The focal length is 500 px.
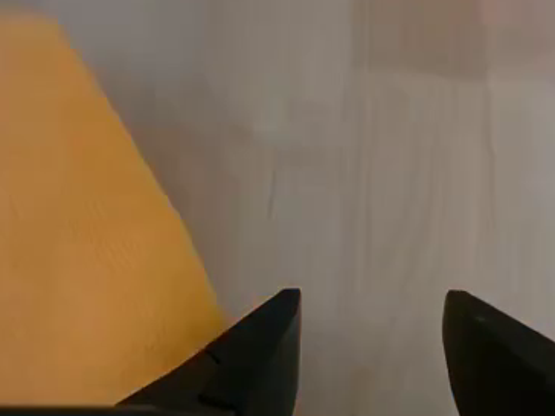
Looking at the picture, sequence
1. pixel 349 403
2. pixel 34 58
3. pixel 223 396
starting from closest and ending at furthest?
pixel 223 396 < pixel 349 403 < pixel 34 58

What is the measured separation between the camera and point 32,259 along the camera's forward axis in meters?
0.12

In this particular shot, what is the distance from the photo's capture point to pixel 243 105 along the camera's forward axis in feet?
0.48

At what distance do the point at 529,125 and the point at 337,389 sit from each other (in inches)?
4.09

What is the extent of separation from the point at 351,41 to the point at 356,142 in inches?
1.44

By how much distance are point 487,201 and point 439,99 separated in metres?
0.04

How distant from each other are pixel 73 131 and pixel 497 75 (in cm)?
13.1

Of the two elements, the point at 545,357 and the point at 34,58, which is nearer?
the point at 545,357

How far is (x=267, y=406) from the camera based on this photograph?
2.80 inches

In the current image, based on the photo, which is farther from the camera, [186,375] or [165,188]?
[165,188]

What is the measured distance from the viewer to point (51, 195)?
0.13 meters

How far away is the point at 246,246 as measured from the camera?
13.2cm

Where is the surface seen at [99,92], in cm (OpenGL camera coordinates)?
(-4.8, 3.1, -14.1)

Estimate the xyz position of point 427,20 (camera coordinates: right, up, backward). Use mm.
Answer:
(51, 64, -166)

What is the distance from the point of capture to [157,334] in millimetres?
118

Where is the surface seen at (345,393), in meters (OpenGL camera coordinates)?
(0.017, -0.046, -0.120)

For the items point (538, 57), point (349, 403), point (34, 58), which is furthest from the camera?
point (538, 57)

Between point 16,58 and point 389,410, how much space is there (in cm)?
13.3

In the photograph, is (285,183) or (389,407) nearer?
(389,407)

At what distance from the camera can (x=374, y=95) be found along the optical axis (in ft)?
0.50

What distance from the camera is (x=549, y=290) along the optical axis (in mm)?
133

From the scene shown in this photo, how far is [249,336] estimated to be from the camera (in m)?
0.08

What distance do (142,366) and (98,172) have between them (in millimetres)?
50
